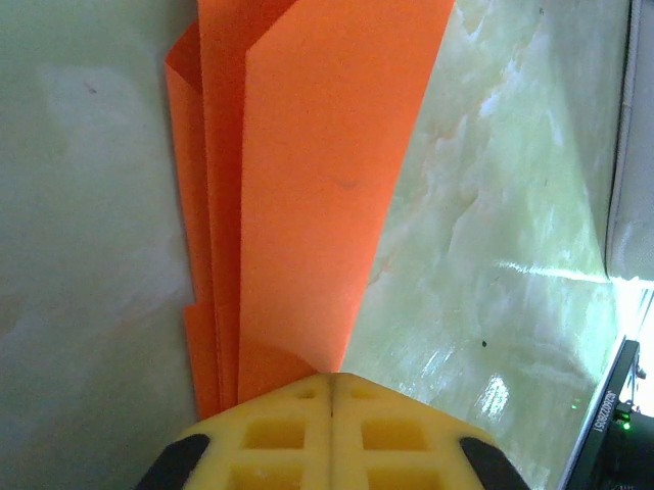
### How much reach is still needed along the approach axis to get level with the paper plane at pixel 317,184, in centimeters?
1.0 centimeters.

### Report the paper plane at pixel 317,184's offset above or below the gripper's aim line in the gripper frame.
a. up 4.3 centimeters b. down 4.3 centimeters
a

